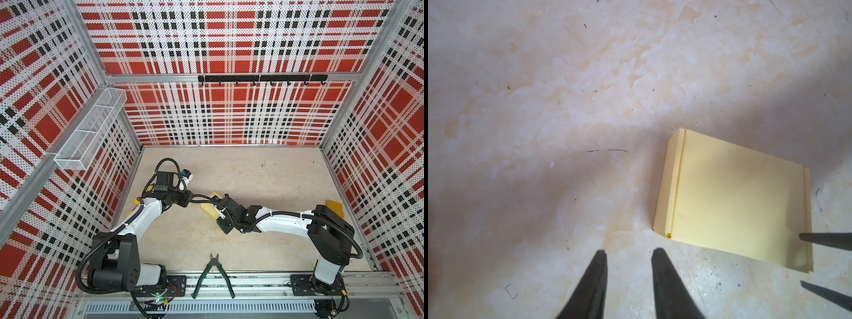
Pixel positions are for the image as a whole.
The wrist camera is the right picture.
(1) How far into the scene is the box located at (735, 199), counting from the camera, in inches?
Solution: The box located at (735, 199) has a depth from the camera of 7.2 in.
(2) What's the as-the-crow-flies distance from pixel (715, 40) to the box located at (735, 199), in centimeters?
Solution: The vector from pixel (715, 40) to the box located at (735, 199) has a length of 23.3 cm.
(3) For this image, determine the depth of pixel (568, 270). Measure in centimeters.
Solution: The camera sees pixel (568, 270) at a depth of 17.5 cm.
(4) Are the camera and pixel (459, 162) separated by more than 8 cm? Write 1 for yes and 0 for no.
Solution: 1
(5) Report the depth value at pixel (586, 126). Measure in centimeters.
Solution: The z-distance from the camera to pixel (586, 126) is 21.1 cm.
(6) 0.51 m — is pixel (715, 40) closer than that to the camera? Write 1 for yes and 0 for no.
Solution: 1
